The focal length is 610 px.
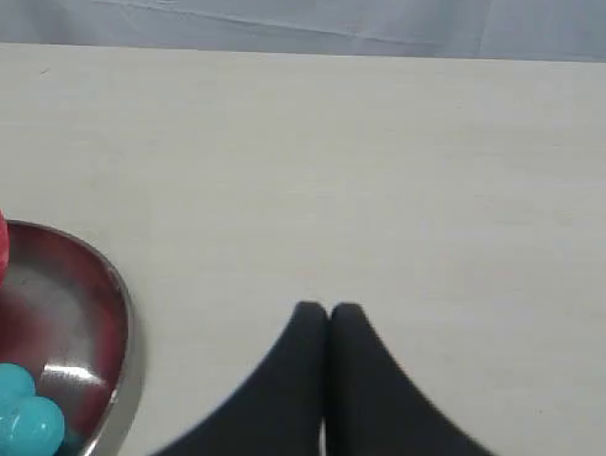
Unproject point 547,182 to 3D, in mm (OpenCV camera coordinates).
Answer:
(187, -35, 462)

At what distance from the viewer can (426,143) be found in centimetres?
50.9

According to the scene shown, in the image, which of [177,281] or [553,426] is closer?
[553,426]

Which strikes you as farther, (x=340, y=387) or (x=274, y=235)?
(x=274, y=235)

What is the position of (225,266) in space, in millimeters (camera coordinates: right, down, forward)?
(-50, 25, 397)

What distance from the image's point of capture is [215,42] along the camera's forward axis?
1.044 meters

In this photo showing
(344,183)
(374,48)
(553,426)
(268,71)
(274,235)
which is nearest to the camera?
(553,426)

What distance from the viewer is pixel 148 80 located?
2.030ft

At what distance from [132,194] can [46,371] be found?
165mm

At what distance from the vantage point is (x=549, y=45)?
98.9cm

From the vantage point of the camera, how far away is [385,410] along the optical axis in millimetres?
79

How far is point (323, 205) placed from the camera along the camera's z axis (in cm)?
44.5

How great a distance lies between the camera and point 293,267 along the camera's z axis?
39.4cm

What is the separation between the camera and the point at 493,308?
0.363 metres

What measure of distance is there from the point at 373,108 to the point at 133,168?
223 millimetres

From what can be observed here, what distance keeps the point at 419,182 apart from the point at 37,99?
14.92 inches

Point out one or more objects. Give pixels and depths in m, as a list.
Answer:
- shiny plate (109,305): 0.358 m
- pale table (451,168): 0.480 m

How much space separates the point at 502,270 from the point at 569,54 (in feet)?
2.469
